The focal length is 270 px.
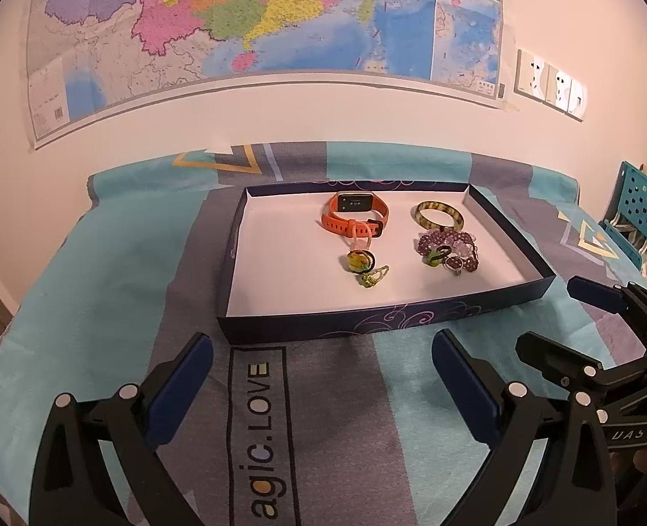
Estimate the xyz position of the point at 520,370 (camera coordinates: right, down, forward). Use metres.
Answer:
(0.155, 0.086, 0.160)

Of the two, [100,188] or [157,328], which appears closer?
[157,328]

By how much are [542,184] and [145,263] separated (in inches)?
27.67

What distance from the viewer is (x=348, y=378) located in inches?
6.58

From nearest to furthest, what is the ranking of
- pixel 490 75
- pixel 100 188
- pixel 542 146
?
pixel 490 75 → pixel 100 188 → pixel 542 146

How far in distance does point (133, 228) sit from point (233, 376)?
257mm

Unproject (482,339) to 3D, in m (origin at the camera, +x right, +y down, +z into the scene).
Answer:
(0.127, 0.062, 0.185)

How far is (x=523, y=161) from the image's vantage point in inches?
16.34

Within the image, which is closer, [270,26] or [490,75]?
[270,26]

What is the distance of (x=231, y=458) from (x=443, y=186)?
0.364 metres

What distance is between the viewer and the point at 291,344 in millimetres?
185

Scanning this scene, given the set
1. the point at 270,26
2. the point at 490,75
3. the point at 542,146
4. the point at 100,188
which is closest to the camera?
the point at 270,26

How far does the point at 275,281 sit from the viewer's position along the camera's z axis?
22.8cm

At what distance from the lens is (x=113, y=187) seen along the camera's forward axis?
35.6 centimetres

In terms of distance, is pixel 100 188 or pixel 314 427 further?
pixel 100 188

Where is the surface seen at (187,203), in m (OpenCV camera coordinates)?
(-0.185, -0.081, 0.331)

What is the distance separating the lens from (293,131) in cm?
37.3

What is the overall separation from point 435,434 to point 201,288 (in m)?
0.213

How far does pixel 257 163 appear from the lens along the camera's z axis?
1.249 ft

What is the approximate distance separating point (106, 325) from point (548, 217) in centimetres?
60.3

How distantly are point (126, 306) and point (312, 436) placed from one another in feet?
0.632

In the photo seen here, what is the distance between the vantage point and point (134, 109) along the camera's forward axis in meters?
0.306

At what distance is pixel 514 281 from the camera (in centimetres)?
23.1
